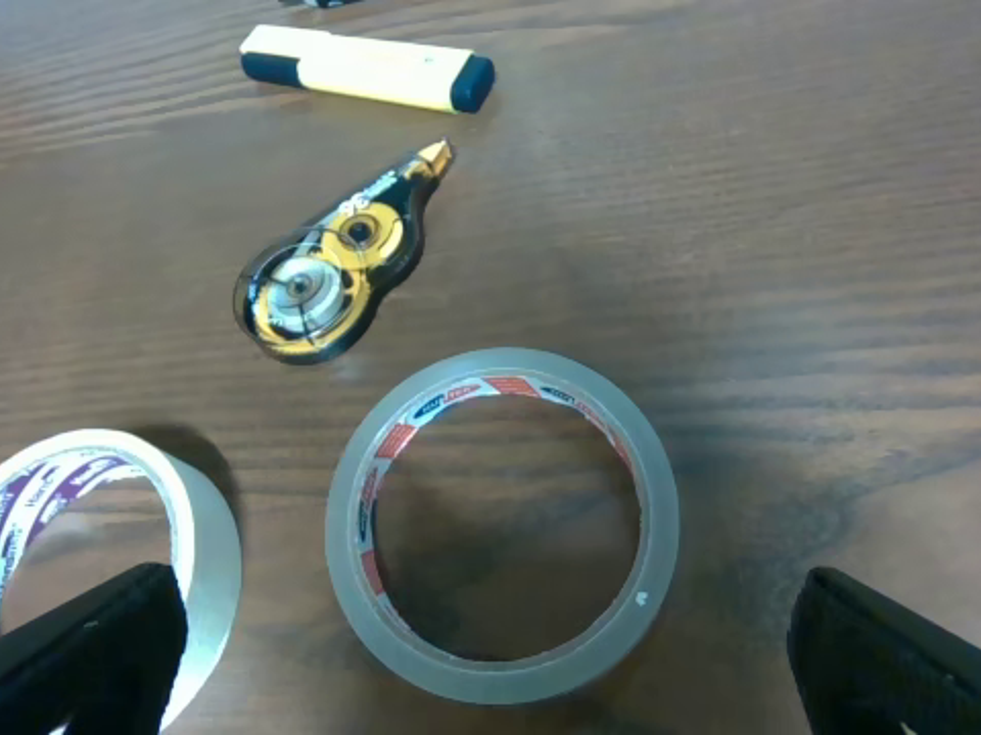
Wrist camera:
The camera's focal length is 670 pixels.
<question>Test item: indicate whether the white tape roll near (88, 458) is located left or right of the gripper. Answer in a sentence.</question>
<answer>To bring the tool in line with the white tape roll near (88, 458), nudge it left.</answer>
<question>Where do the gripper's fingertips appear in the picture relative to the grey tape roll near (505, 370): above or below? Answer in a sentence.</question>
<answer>In the picture, the gripper's fingertips are below the grey tape roll near (505, 370).</answer>
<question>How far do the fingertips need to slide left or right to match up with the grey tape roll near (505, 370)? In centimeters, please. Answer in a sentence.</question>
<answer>The lateral move that lines the hand up with the grey tape roll near (505, 370) is 0.8 cm to the right.</answer>
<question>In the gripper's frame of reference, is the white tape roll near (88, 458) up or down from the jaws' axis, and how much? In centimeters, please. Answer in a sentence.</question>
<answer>In the gripper's frame, the vertical correction needed to align with the white tape roll near (88, 458) is 4.2 cm down.</answer>
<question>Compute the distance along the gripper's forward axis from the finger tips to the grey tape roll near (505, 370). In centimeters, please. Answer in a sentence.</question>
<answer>The axial distance from the jaws to the grey tape roll near (505, 370) is 10.2 cm.</answer>
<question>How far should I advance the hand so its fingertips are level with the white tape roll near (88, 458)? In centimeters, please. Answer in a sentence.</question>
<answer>The forward distance from the fingertips along the gripper's axis to the white tape roll near (88, 458) is 10.0 cm.</answer>
